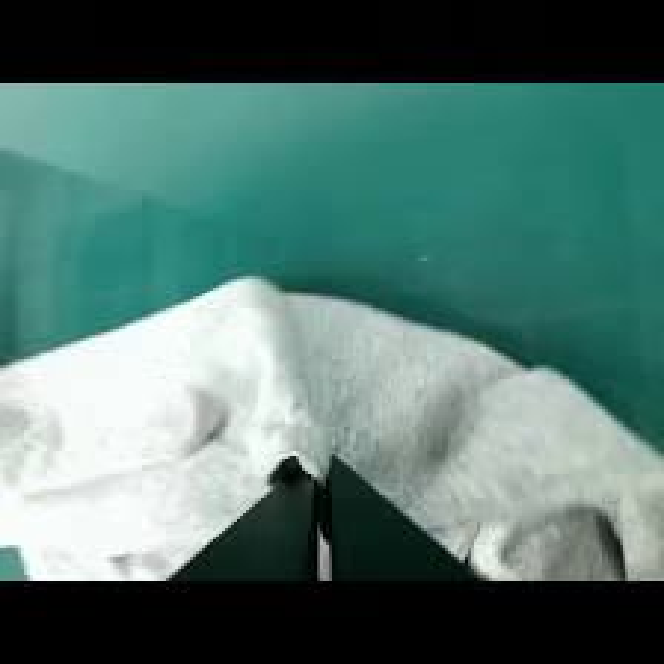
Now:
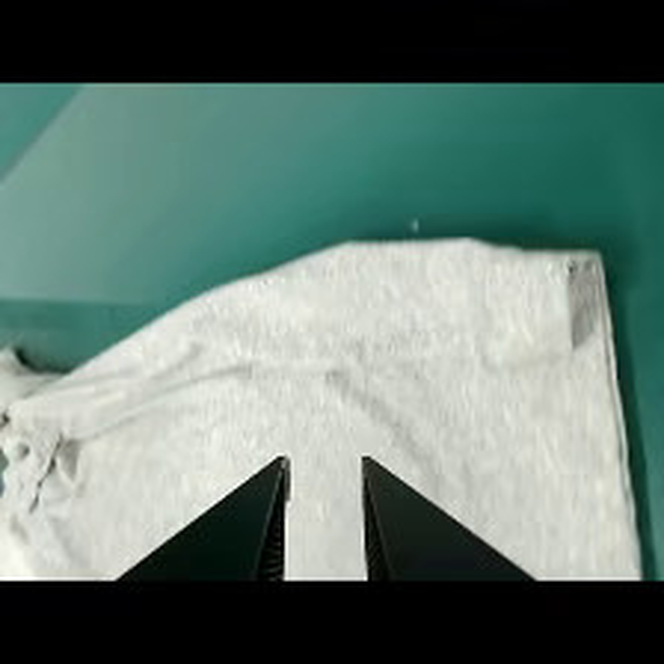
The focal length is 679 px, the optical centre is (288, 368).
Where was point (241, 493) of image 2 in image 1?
on the gripper
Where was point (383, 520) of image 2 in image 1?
on the gripper
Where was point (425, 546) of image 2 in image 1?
on the gripper
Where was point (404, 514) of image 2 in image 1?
on the gripper
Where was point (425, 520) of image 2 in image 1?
on the gripper
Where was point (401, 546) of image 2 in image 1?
on the gripper
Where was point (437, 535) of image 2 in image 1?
on the gripper
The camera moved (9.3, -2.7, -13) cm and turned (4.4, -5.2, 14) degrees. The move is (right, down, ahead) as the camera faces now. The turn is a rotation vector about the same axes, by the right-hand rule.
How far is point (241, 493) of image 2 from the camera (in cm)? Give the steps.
In image 1: it moves with the camera, so can't triangulate
Depth ≈ 14.1 cm
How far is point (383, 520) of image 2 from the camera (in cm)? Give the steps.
In image 1: it moves with the camera, so can't triangulate
Depth ≈ 13.2 cm
